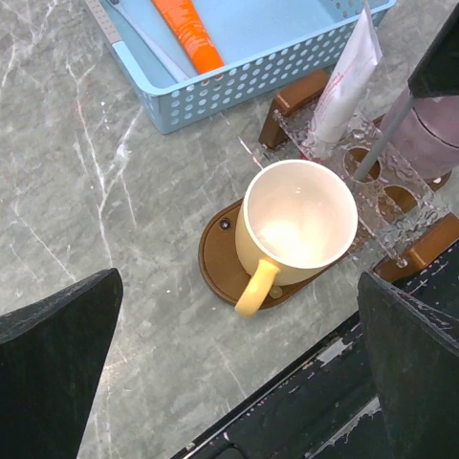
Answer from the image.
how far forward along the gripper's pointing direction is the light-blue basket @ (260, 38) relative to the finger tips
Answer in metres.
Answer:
Roughly 0.406 metres
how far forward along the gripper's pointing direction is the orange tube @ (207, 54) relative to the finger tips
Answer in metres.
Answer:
Roughly 0.338 metres
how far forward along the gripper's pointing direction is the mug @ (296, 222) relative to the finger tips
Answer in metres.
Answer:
Roughly 0.154 metres
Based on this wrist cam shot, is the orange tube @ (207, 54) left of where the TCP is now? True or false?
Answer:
True
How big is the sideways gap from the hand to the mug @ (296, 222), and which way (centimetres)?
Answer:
Right: 4.1 centimetres
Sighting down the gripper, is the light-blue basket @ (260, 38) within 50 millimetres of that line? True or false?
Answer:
False
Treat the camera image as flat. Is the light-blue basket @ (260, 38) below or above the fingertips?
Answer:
Above
